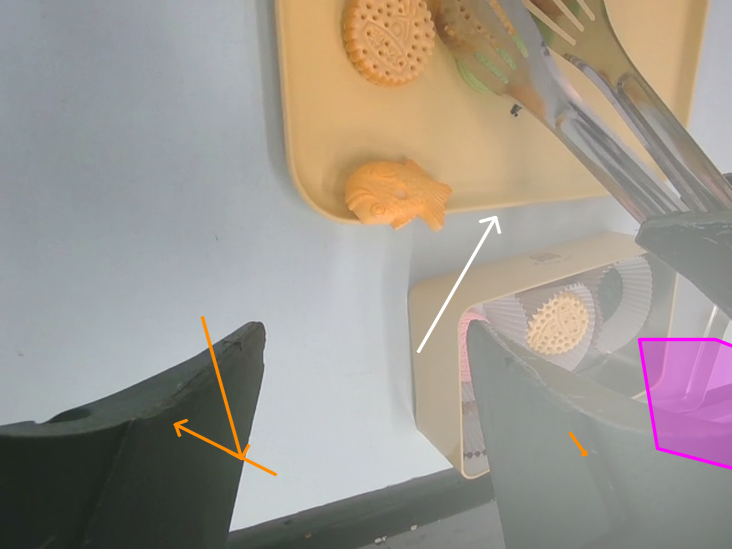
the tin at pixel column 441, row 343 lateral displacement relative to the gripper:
Right 4.1 cm.
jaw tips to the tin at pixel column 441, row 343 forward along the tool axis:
4.9 cm.
